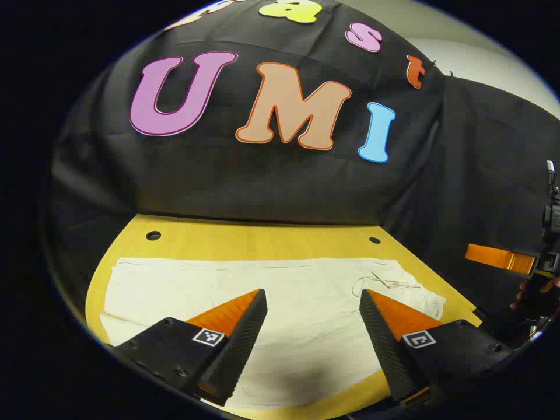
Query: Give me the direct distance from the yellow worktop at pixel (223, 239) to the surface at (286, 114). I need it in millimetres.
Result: 454
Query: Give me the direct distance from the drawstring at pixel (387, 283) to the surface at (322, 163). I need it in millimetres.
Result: 462
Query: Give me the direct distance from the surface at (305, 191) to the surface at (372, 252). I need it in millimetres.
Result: 344
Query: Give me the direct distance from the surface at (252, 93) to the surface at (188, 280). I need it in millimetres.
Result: 531
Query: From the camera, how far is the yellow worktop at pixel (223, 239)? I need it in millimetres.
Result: 575
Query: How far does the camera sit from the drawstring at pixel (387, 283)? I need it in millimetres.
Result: 447
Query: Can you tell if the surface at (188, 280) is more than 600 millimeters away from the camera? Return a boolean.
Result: False
